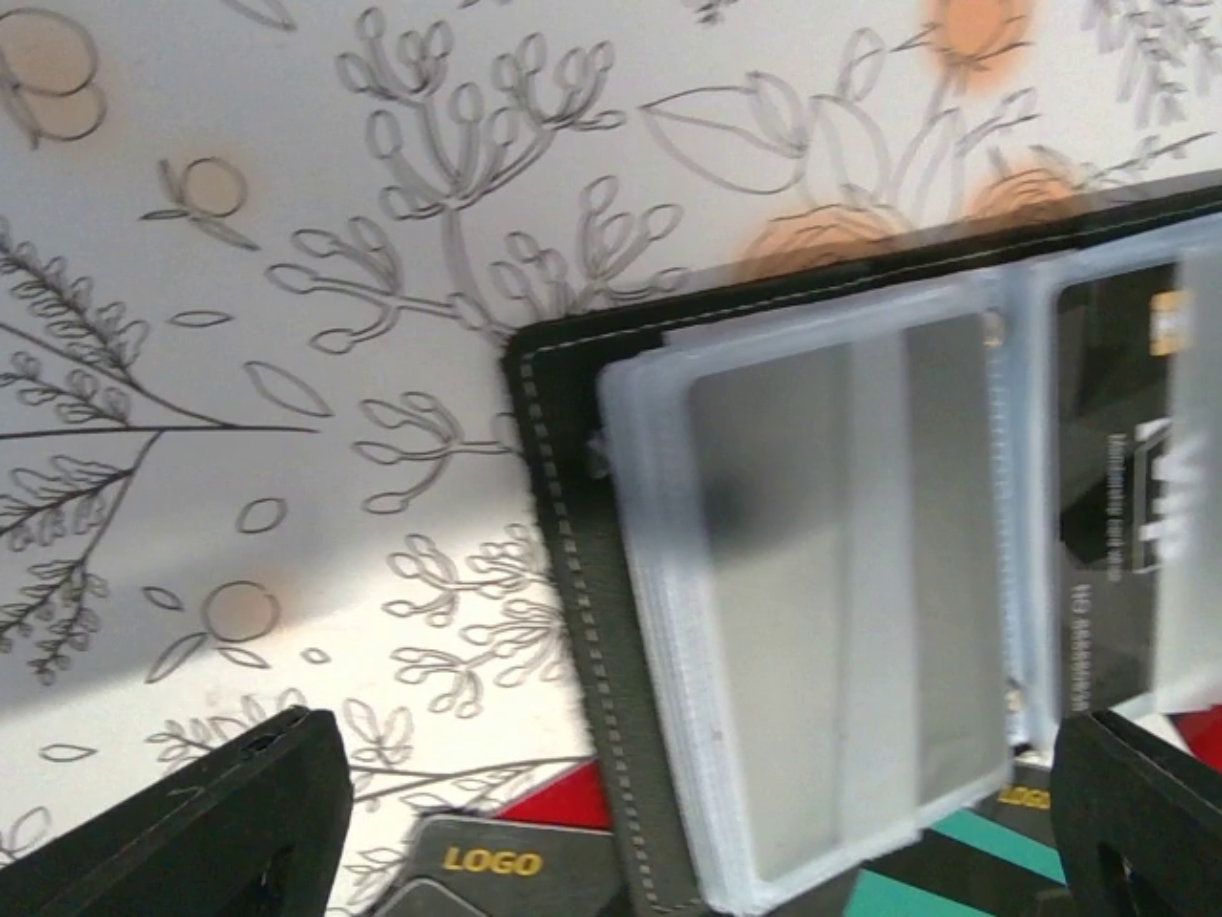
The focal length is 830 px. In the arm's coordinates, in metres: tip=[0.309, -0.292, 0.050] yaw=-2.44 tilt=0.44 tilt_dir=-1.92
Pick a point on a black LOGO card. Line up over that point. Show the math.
Black LOGO card: at (485, 870)
Going straight down, the gripper lands at: (616, 636)
Error right in the image ≈ -0.022 m
Error up in the image ≈ -0.039 m
Image right, in the arm's axes = (cos(yaw), sin(yaw)) = (cos(-2.44), sin(-2.44)) = (-0.764, -0.645)
Image up, in the arm's axes = (-sin(yaw), cos(yaw)) = (0.645, -0.764)
Move = error right × image right + error up × image up = -0.022 × (-0.764, -0.645) + (-0.039) × (0.645, -0.764) = (-0.008, 0.044) m
Goal = tip + move = (0.309, -0.292) + (-0.008, 0.044) = (0.301, -0.248) m
Distance to move = √((-0.008)² + 0.044²) = 0.045 m
Already lined up (within 0.02 m)? 0.045 ≥ 0.02, so no
